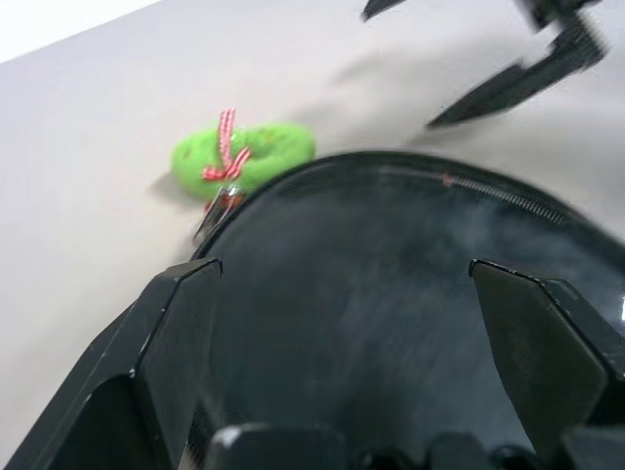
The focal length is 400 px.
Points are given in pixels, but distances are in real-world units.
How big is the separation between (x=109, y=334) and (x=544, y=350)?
0.251 feet

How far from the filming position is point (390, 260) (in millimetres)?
177

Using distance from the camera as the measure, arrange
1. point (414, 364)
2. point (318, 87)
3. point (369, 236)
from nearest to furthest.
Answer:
point (414, 364) < point (369, 236) < point (318, 87)

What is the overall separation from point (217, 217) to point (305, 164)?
0.054 m

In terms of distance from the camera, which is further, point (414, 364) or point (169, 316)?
point (414, 364)

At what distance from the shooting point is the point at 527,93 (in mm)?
197

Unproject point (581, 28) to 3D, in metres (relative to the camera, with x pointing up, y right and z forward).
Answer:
(0.100, 0.130, 0.187)

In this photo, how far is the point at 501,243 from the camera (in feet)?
0.584

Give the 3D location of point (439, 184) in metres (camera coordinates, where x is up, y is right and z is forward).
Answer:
(0.027, 0.068, 0.209)

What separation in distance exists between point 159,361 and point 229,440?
2.0cm

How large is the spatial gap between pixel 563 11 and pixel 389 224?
13.3 centimetres

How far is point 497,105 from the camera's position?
201mm

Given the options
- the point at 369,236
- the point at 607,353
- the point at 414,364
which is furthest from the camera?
the point at 369,236

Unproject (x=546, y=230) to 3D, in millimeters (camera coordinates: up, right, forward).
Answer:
(2, 110, 182)

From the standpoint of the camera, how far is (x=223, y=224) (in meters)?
0.185

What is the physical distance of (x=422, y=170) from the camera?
21.2 centimetres

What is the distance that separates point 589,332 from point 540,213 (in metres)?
0.142

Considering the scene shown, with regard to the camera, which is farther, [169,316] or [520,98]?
[520,98]

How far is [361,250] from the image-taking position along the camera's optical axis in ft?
0.594

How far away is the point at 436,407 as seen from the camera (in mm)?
125

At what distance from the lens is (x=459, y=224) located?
193mm

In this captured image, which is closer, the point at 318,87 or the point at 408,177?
the point at 408,177
